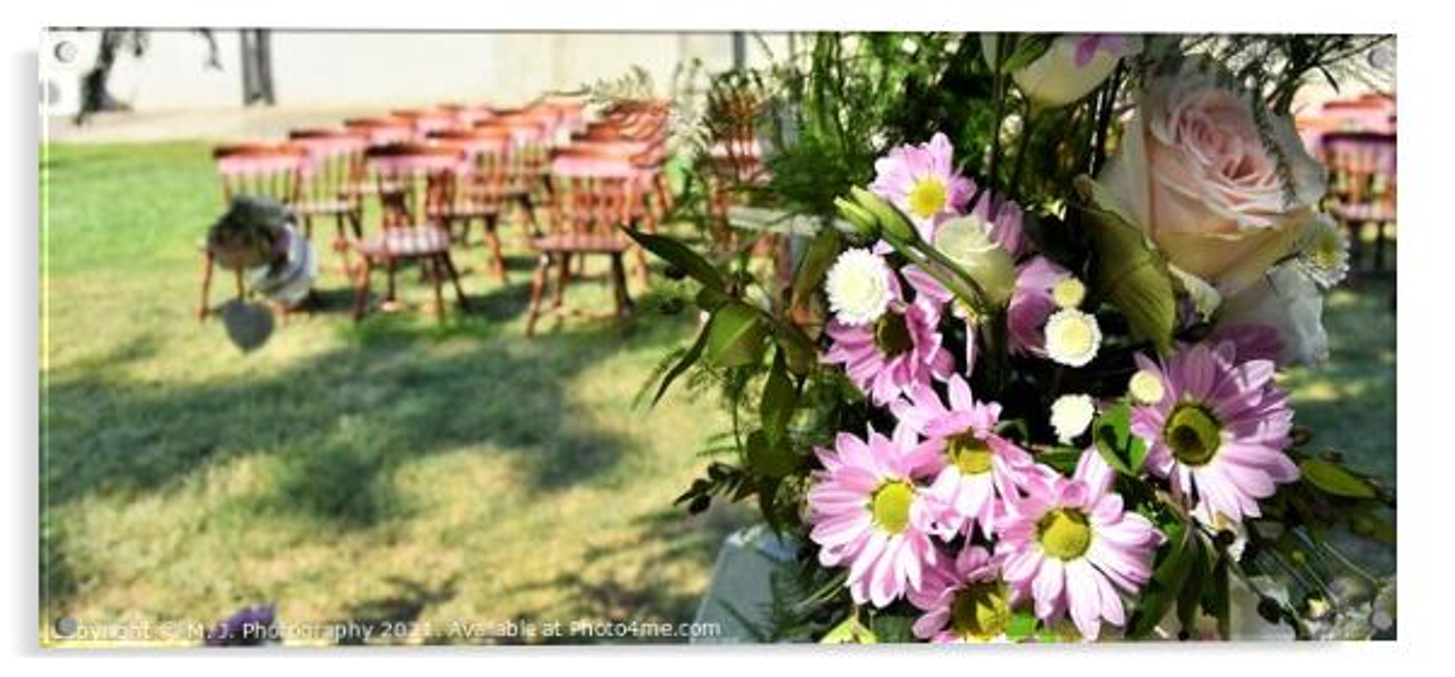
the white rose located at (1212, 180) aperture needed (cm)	8.4
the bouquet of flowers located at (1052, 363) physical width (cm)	28.4
